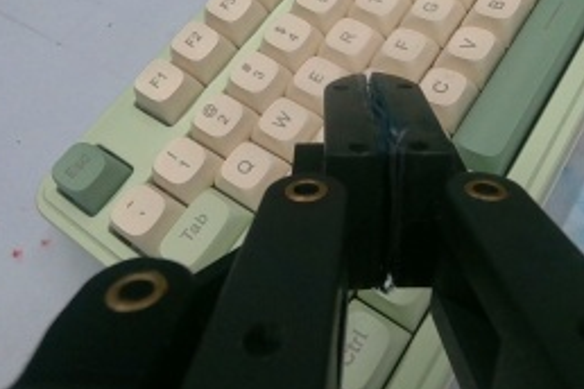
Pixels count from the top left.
Operator: To centre the green Esc key at pixel (89, 173) in view, should the wrist camera pan left or right?
[a] right [b] left
Robot: [b] left
Operator: I want a half-size crop that includes the green Esc key at pixel (89, 173). Which half do I discard, right or left?
[a] right [b] left
Robot: [a] right
